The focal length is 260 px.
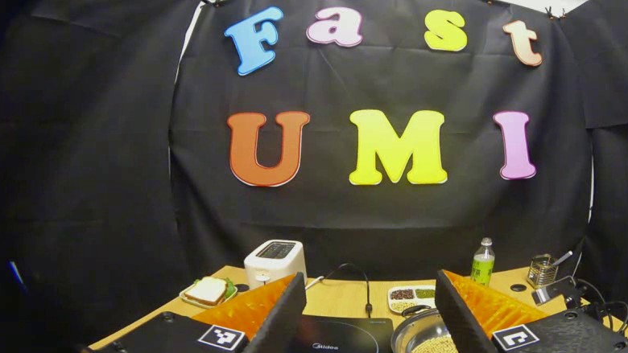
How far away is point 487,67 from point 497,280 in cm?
86.5

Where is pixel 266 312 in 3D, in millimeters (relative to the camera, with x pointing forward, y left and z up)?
(104, 26, -71)

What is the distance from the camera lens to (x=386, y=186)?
0.837 meters

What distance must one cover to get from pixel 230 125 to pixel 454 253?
3.160 feet

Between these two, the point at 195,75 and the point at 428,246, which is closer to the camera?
the point at 428,246

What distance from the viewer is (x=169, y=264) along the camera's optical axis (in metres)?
0.808

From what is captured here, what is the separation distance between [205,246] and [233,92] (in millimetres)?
676

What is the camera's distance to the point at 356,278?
0.831 meters

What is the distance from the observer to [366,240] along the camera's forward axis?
0.831 m

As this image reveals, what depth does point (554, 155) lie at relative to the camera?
0.627 metres

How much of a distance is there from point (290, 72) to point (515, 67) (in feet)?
2.926

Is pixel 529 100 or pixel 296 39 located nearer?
pixel 529 100

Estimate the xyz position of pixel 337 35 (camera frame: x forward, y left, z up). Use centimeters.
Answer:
(86.3, -6.2, 61.9)

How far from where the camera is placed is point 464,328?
79mm

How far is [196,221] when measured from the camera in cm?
92.5

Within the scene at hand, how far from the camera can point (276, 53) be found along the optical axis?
0.902m
